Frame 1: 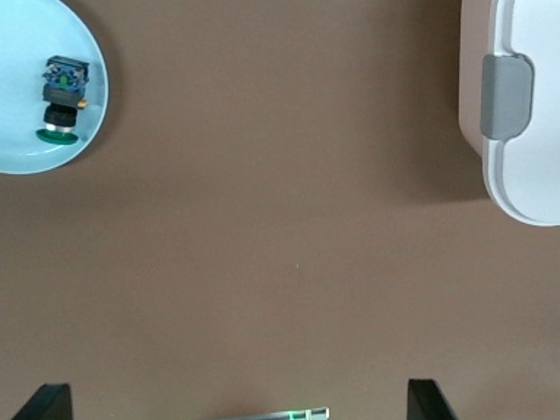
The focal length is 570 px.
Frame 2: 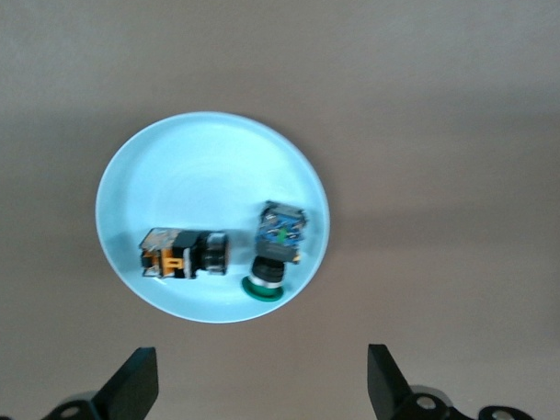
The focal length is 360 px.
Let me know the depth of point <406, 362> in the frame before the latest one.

71.5 centimetres

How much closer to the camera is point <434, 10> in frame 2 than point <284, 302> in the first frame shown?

41.1 centimetres

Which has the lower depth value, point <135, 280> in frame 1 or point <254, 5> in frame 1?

point <254, 5> in frame 1

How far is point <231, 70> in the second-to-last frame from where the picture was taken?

54.6 centimetres

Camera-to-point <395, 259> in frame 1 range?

65.1 centimetres

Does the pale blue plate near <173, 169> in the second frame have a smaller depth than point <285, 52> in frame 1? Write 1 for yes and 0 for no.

1

